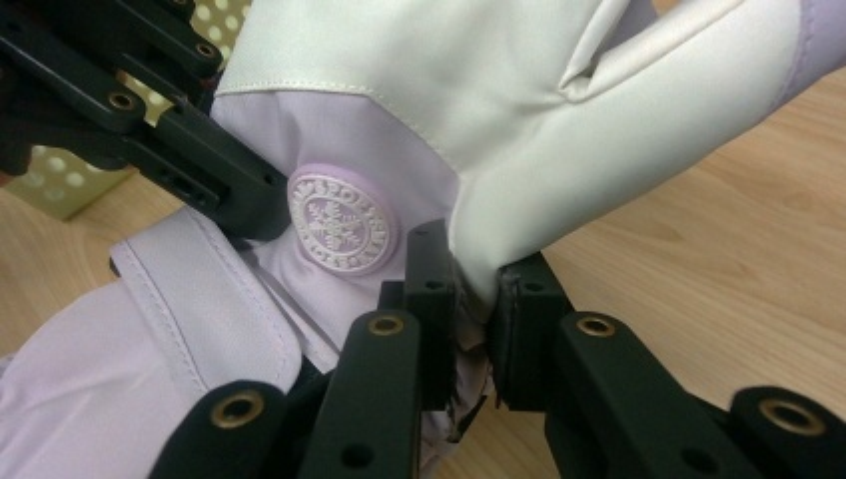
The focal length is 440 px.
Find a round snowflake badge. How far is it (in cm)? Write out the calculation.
Location: (342, 220)
Edge pixels: (293, 175), (381, 262)
Apparent size = sqrt((381 - 293)^2 + (262 - 175)^2) = 124 px
True size ≈ 2.7 cm
Depth = focal length * true size / apparent size = 440 * 2.7 / 124 = 9.6 cm
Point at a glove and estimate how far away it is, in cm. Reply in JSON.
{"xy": [495, 114], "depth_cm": 8.2}
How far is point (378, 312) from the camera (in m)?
0.073
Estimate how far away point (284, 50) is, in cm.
8.9
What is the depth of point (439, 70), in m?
0.081
